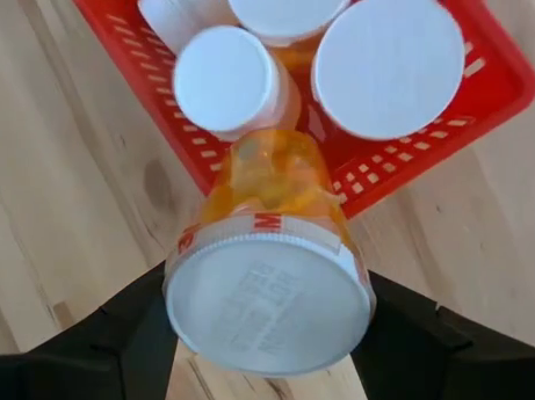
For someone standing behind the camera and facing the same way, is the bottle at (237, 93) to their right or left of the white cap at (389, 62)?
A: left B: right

A

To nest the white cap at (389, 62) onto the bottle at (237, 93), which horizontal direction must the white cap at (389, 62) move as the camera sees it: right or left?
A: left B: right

A

